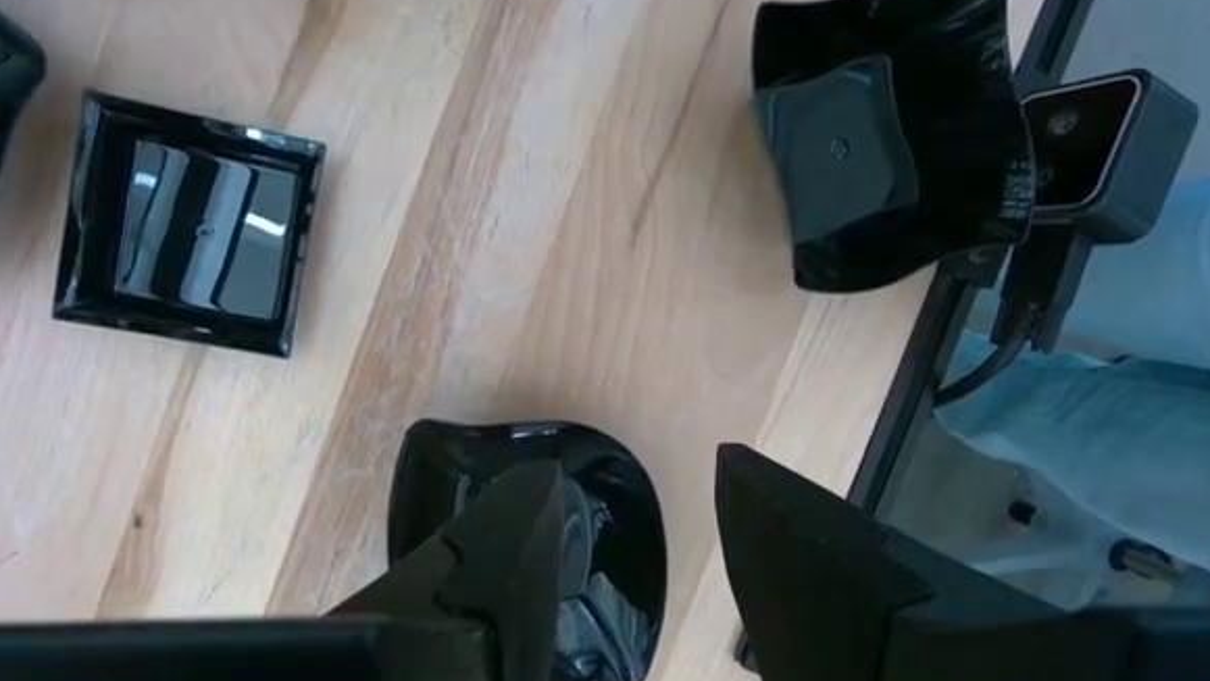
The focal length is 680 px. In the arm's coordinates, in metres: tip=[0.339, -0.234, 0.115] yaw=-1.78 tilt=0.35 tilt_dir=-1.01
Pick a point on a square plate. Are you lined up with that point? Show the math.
Square plate: at (196, 186)
Spot straight below the gripper: (513, 372)
Offset right in the image ≈ -0.091 m
Offset up in the image ≈ 0.057 m
Image right, in the arm's axes = (cos(yaw), sin(yaw)) = (cos(-1.78), sin(-1.78)) = (-0.208, -0.978)
Image up, in the arm's axes = (-sin(yaw), cos(yaw)) = (0.978, -0.208)
Move = offset right × image right + offset up × image up = -0.091 × (-0.208, -0.978) + 0.057 × (0.978, -0.208) = (0.075, 0.077) m
Goal = tip + move = (0.339, -0.234) + (0.075, 0.077) = (0.414, -0.157) m
Length of the move = √(0.075² + 0.077²) = 0.107 m
Lined up (within 0.02 m)? 0.107 ≥ 0.02, so no
